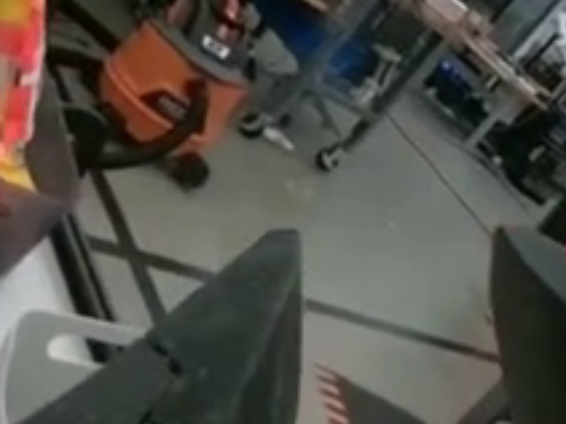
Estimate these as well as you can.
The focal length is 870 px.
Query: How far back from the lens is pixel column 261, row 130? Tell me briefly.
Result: Roughly 12.9 ft.
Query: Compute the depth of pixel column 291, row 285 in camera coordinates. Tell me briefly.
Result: I'd estimate 0.3 ft.
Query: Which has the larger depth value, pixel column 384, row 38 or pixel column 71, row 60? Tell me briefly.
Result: Pixel column 384, row 38 is more distant.
